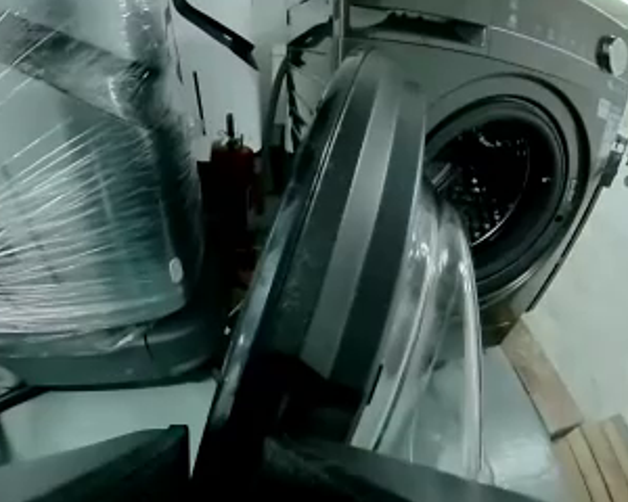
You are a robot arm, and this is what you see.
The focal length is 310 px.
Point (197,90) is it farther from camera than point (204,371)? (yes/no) Yes.
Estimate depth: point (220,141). 0.888 m.
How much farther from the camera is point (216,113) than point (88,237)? 0.719 m.
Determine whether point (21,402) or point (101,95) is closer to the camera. Point (101,95).
